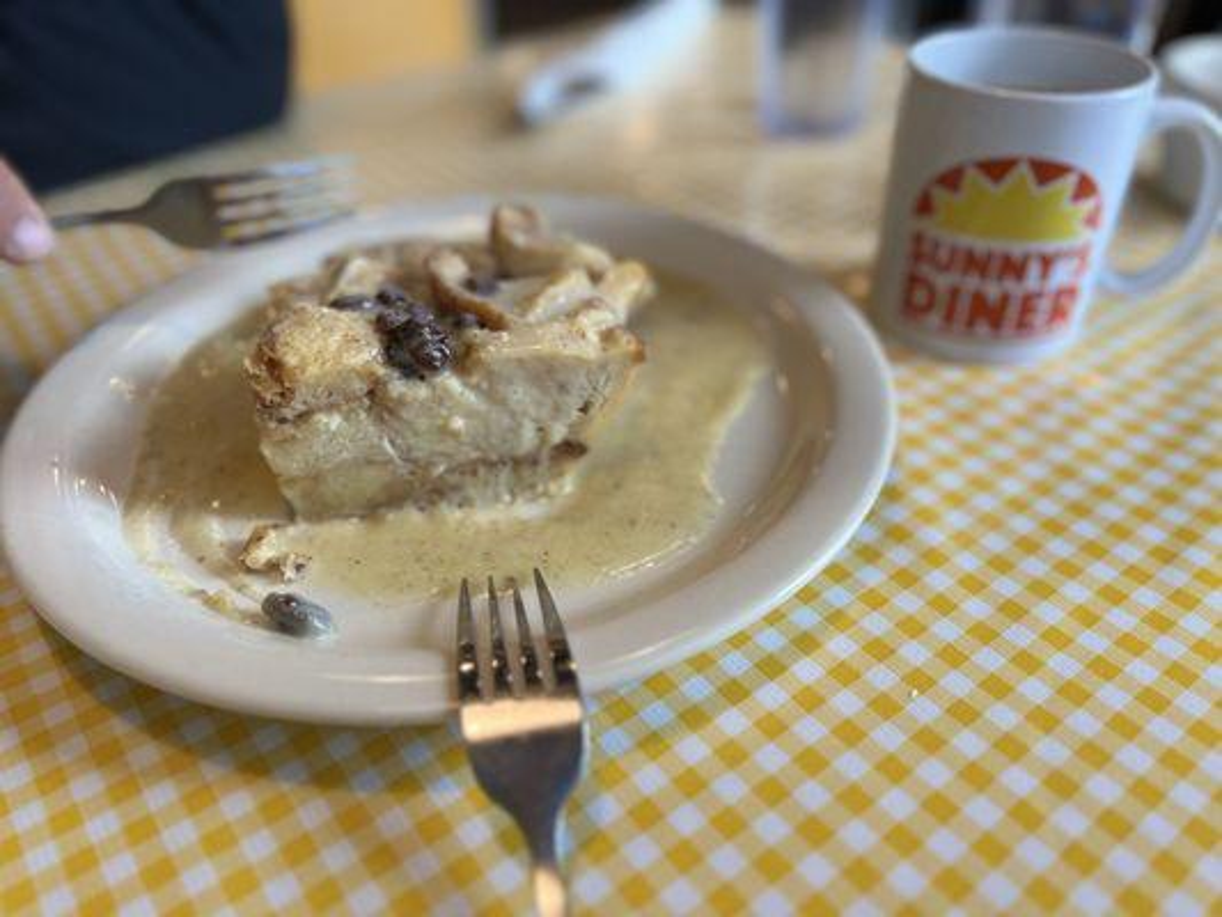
Prompt: check: width of the white coffee mug at <1021, 189> < 200 mm?
Response: yes

Prompt: Does the silver fork at <237, 205> measure wider than 10 mm across?
Response: yes

Prompt: What distance is there between the fork handle at <92, 218> and the white coffee mug at <1021, 189>? Tell me briefly.
Response: Close to 285 mm.

Prompt: I want to know how far the silver fork at <237, 205> is from the camera. Tell me briefly.
Response: 467 mm from the camera.

Prompt: Check the length of the piece of bread. Tell me briefly.
Response: around 117 mm

Prompt: narrower than 100 mm, the piece of bread?
Response: yes

Prompt: Which is the far one, the piece of bread or the white mug in background at <1188, 83>? Tell me briefly.
Response: The white mug in background is deeper.

Prompt: Give me the range from the camera to the white coffee mug at <1021, 189>. Tell me briefly.
Response: I'd say 415 mm.

